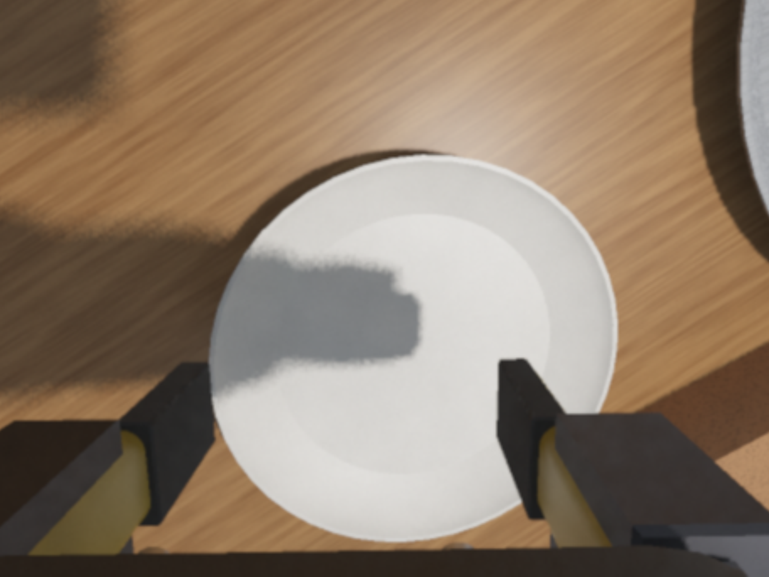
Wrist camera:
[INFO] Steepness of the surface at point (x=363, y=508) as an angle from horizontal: 33°
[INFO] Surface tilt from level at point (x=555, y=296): 27°
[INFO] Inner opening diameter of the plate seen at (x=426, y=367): 0.137 m
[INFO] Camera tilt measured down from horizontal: 71°
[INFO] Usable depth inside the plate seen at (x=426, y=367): 0.012 m
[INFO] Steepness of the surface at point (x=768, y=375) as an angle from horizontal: 90°
